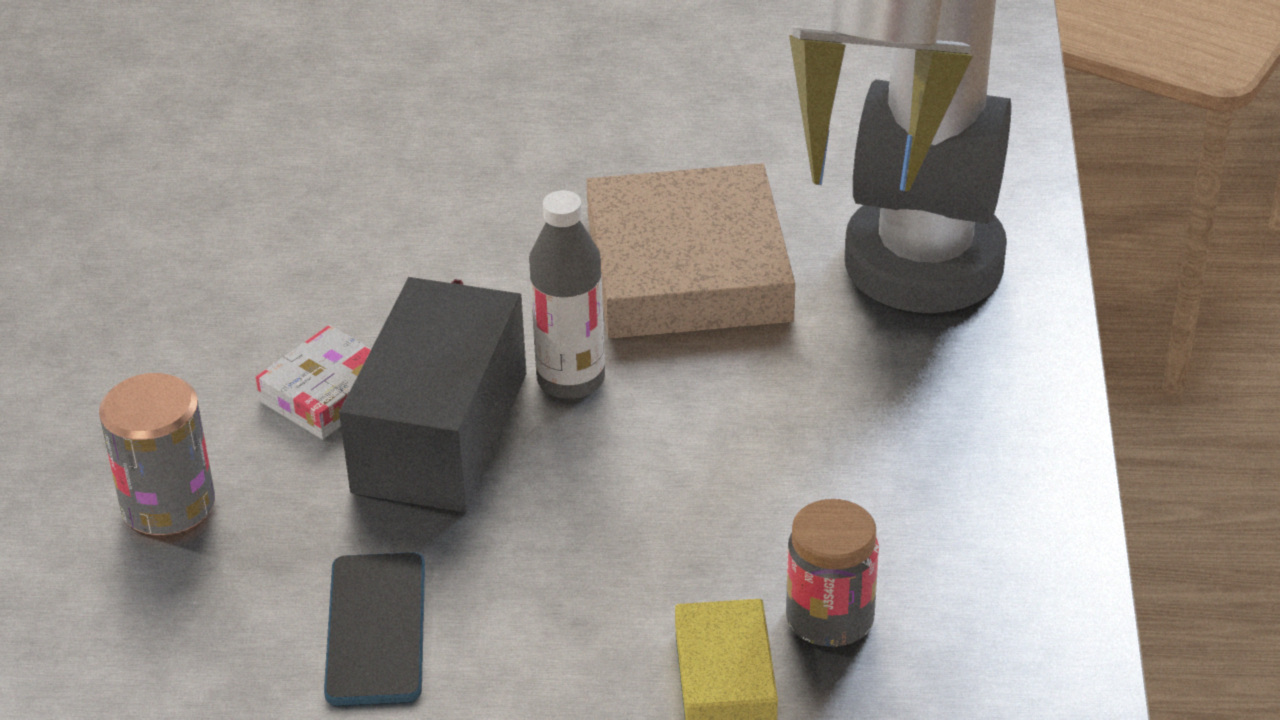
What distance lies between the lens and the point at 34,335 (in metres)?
2.08

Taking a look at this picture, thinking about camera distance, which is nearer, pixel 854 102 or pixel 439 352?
pixel 439 352

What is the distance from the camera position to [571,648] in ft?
5.88

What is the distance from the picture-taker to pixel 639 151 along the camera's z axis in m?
2.26

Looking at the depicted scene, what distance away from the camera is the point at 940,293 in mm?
2056

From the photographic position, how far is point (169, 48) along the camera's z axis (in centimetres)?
240.1

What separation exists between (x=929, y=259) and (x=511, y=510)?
43.5cm

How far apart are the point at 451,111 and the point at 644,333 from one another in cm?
37.9

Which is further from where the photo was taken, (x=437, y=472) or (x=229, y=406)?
(x=229, y=406)

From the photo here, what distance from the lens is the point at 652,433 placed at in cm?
196.7

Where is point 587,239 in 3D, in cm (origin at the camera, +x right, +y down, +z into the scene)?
(-4.1, -9.5, 192.2)

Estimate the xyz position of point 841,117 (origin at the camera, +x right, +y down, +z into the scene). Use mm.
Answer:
(190, -229, 2292)

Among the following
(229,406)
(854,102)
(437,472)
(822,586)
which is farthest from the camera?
(854,102)

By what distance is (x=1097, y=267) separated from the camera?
3.23 m

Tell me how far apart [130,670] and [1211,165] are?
1523 mm

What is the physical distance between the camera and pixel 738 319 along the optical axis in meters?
2.06

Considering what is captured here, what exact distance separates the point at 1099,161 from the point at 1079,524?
161.4cm

